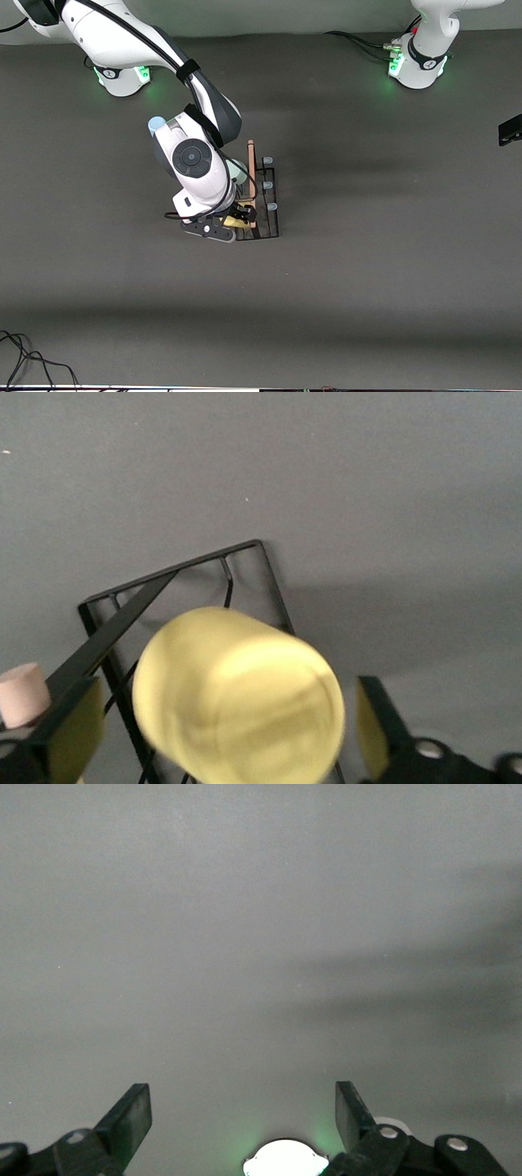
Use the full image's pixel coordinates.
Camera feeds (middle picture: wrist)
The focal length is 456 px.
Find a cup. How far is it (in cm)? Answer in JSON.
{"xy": [241, 703], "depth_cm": 13.8}
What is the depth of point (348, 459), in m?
0.283
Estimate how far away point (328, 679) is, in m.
0.147
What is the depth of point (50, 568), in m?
0.305
